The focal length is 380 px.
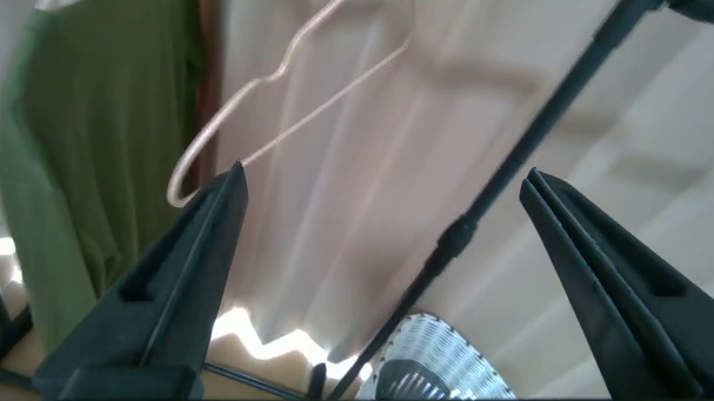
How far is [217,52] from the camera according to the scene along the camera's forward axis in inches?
21.23

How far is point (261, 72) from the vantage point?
548 mm

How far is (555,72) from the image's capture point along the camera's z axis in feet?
1.666

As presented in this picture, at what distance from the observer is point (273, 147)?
63.8cm

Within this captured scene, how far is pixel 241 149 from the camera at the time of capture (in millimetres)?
648

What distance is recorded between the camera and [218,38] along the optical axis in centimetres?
52.4

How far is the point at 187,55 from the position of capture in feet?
1.752

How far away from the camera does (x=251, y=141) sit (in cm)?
63.5
